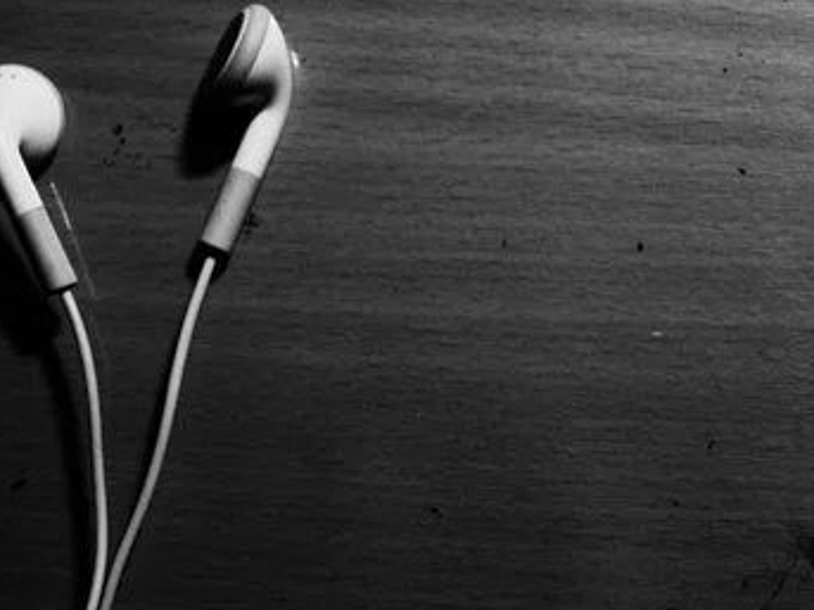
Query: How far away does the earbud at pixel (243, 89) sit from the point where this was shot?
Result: The earbud at pixel (243, 89) sits 12.3 inches from the camera.
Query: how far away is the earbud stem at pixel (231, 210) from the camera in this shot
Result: In camera coordinates, the earbud stem at pixel (231, 210) has a depth of 12.2 inches.
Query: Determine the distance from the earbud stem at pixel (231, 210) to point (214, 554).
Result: The 3D distance between the earbud stem at pixel (231, 210) and point (214, 554) comes to 2.1 inches.
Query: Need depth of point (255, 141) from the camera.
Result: In this image, the depth of point (255, 141) is roughly 12.3 inches.
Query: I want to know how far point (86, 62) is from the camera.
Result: From the lens, point (86, 62) is about 12.6 inches away.
